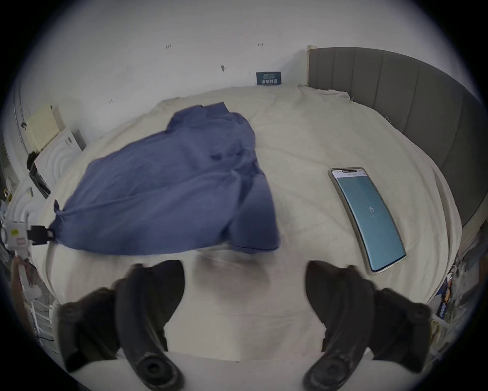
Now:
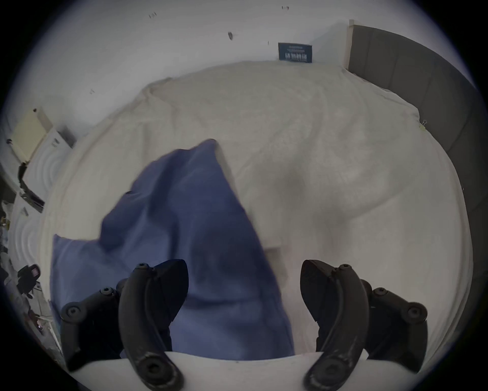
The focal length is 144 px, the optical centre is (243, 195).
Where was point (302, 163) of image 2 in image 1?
[256, 114]
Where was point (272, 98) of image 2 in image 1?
[247, 101]
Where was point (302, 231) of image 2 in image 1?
[254, 126]
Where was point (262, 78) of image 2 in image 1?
[244, 95]
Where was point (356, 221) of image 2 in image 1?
[278, 123]
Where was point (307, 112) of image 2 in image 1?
[263, 104]
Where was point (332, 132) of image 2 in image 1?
[273, 107]
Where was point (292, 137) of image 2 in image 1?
[253, 110]
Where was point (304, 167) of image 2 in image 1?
[256, 115]
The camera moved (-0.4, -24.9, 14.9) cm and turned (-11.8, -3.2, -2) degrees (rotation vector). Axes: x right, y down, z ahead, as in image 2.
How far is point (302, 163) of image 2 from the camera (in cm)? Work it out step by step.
Same point in image 1: (256, 114)
Lens distortion: too large to triangulate
Estimated depth ≈ 15.0 cm
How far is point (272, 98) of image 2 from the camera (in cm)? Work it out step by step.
Same point in image 1: (247, 101)
Lens distortion: too large to triangulate
Estimated depth ≈ 23.8 cm
